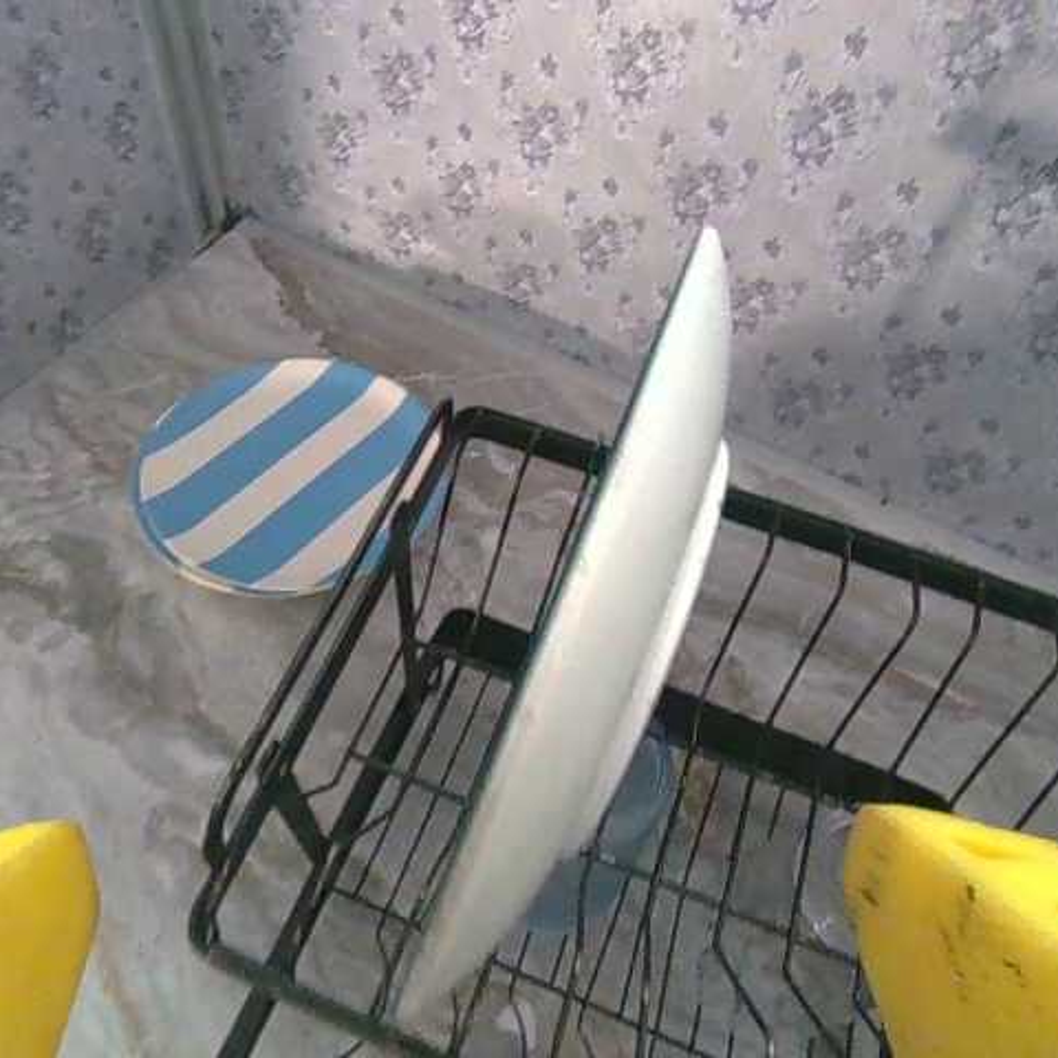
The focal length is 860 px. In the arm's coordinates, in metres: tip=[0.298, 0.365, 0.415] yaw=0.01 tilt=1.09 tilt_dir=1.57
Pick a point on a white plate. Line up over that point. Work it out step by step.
White plate: pixel (585, 693)
Spot straight below the gripper: (461, 964)
Error right in the image ≈ 0.018 m
Error up in the image ≈ 0.033 m
Image right, in the arm's axes = (cos(yaw), sin(yaw)) = (cos(0.01), sin(0.01)) = (1.000, 0.010)
Image up, in the arm's axes = (-sin(yaw), cos(yaw)) = (-0.010, 1.000)
Move = error right · image right + error up · image up = 0.018 · (1.000, 0.010) + 0.033 · (-0.010, 1.000) = (0.018, 0.033) m
New position = tip + move = (0.298, 0.365) + (0.018, 0.033) = (0.316, 0.398) m
Distance to move = √(0.018² + 0.033²) = 0.038 m
Lined up to begin with (within 0.02 m)? 0.038 ≥ 0.02, so no
